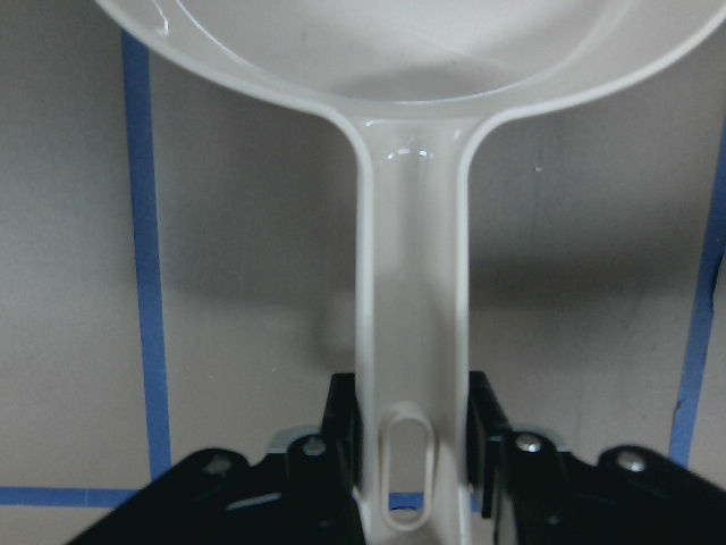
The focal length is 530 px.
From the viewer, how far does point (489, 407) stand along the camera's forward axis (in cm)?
13.2

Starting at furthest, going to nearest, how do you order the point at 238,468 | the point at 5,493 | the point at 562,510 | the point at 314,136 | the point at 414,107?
the point at 5,493, the point at 314,136, the point at 414,107, the point at 238,468, the point at 562,510

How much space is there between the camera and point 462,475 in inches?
5.72

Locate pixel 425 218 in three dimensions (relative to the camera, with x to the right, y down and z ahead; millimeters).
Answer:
(16, -15, 155)

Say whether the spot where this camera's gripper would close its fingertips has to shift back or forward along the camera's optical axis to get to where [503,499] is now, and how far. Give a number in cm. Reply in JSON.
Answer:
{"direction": "back", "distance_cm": 5.5}

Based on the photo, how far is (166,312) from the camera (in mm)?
224

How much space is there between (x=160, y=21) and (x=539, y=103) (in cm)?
12.1

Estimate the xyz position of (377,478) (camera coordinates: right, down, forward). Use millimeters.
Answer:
(1, 57, 147)

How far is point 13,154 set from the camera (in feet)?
0.686

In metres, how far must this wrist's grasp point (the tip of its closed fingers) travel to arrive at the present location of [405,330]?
0.022

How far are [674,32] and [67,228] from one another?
0.750 ft

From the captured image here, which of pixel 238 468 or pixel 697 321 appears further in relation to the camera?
pixel 697 321

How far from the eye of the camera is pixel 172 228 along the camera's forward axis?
8.53 inches

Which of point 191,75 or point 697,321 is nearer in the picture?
point 191,75

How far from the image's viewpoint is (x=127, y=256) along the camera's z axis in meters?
0.218

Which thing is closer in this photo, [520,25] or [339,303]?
[520,25]

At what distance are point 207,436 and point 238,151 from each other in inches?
4.92

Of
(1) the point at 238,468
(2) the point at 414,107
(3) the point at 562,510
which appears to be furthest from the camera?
(2) the point at 414,107

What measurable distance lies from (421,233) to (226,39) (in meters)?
0.104

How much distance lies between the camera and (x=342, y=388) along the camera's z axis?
5.60 inches

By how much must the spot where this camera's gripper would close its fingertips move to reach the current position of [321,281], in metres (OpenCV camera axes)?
(-0.033, -0.034, 0.063)

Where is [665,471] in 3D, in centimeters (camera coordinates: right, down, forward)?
(5.5, 3.8, 10.0)

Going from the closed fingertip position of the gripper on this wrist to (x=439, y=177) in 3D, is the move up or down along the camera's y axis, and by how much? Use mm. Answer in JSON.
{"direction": "up", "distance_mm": 66}

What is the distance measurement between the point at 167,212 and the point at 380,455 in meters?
0.131

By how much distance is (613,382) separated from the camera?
0.235 m

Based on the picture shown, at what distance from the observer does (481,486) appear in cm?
12.3

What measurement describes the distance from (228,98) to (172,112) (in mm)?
23
